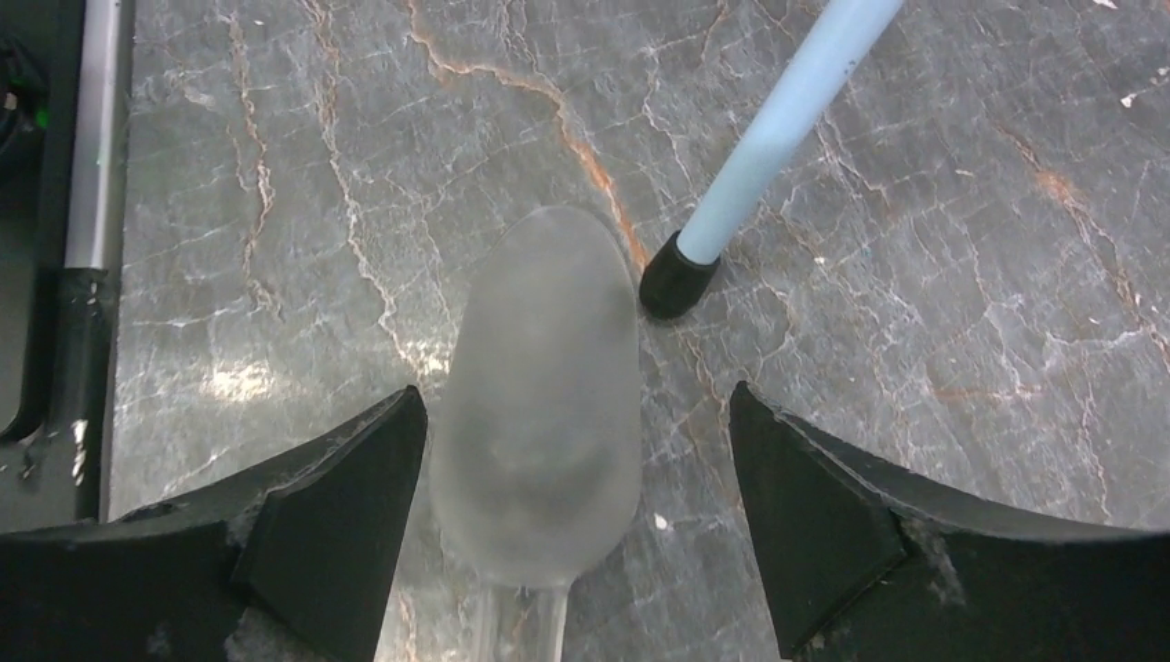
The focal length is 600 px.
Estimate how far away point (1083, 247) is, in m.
0.223
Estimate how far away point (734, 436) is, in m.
0.143
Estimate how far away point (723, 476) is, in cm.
19.0
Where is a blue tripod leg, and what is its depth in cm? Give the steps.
Pixel: (754, 152)
Endpoints: (744, 135), (785, 163)
Apparent size = √((785 - 744)² + (163 - 135)²) = 50 px
Physical size ≈ 1.2 cm
Depth = focal length × physical size / apparent size = 600 × 1.2 / 50 = 14.4 cm
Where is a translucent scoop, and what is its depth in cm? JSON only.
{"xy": [538, 428], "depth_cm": 18.7}
